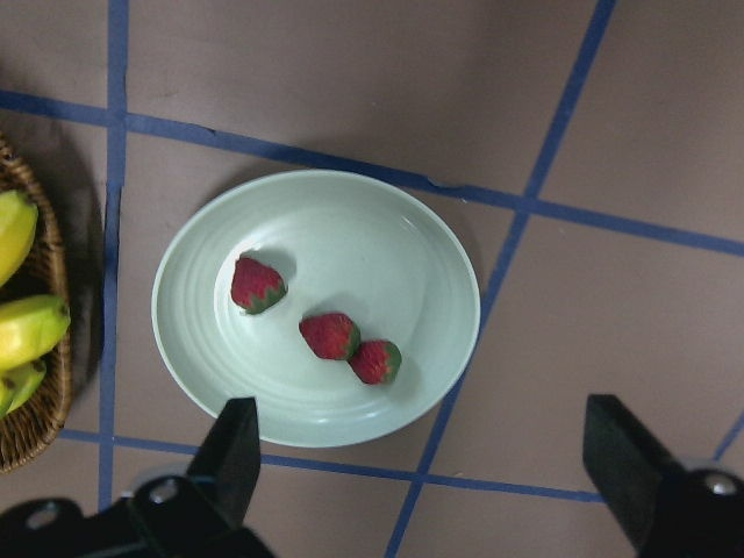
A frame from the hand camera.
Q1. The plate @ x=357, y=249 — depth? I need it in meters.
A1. 0.333m

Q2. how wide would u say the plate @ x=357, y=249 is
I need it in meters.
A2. 0.195m

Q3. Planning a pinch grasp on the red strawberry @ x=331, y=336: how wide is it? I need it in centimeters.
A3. 3.5cm

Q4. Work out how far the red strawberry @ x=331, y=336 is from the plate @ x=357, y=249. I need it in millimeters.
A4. 56mm

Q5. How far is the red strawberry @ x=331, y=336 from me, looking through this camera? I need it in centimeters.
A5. 33.4cm

